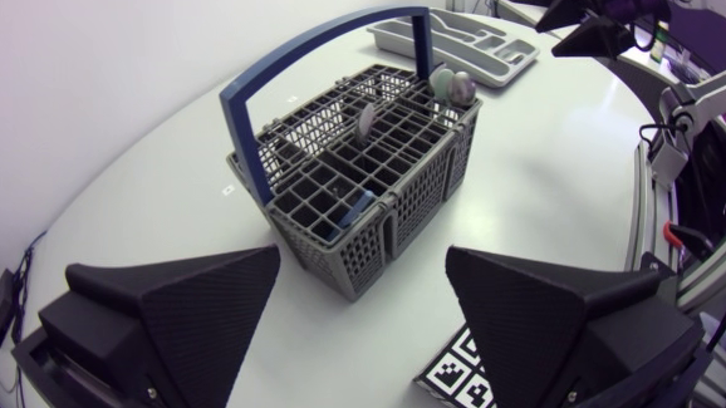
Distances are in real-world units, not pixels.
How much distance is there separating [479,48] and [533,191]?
0.401m

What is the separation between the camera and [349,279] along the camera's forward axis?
0.234 m

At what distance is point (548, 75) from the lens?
509 mm

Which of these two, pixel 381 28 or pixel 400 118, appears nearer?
pixel 400 118

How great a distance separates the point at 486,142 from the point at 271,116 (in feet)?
1.226

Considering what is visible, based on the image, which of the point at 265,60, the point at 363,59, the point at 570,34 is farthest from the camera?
the point at 363,59

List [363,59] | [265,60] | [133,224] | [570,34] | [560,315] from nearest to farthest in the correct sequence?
[560,315] < [265,60] < [570,34] < [133,224] < [363,59]

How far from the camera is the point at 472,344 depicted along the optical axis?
0.593ft

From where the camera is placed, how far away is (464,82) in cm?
23.6

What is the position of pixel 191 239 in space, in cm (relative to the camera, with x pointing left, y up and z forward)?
(23.2, -5.2, 33.6)

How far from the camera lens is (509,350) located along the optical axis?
0.064m

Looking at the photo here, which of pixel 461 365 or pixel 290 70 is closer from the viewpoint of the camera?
pixel 461 365

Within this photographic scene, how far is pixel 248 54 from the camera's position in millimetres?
644

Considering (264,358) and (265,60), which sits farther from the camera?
(264,358)

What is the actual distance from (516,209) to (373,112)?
21.4cm

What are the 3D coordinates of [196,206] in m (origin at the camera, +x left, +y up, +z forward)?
(0.246, -0.008, 0.371)

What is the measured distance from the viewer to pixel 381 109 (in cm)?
26.3

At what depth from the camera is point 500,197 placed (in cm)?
32.9

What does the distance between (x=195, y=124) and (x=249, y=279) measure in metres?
0.565

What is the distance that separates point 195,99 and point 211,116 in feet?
0.515

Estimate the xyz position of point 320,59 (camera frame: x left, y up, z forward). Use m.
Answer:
(0.103, 0.347, 0.620)

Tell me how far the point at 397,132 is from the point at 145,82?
0.615m

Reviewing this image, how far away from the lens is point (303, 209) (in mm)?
208
